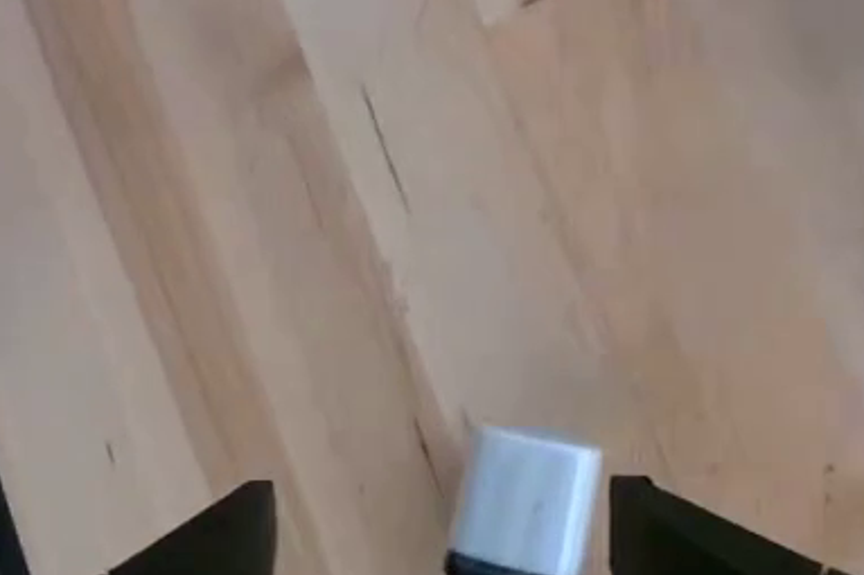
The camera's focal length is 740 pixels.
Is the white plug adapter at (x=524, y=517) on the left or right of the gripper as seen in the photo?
right
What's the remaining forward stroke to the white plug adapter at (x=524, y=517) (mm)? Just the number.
44
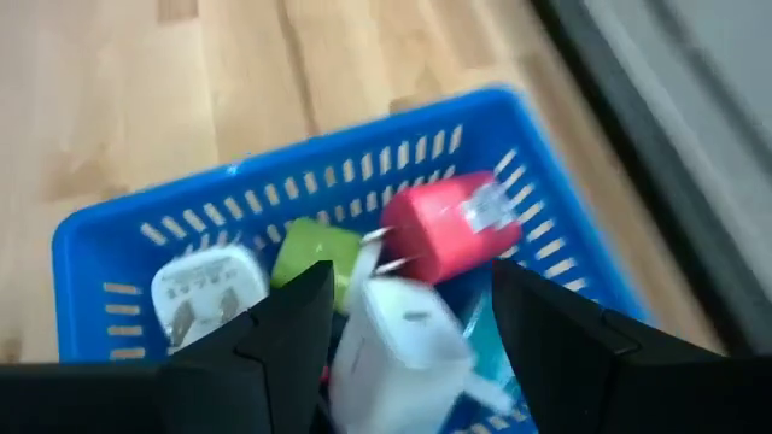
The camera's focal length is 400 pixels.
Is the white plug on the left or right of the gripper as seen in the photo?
left
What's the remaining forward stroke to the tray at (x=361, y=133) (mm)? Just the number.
35
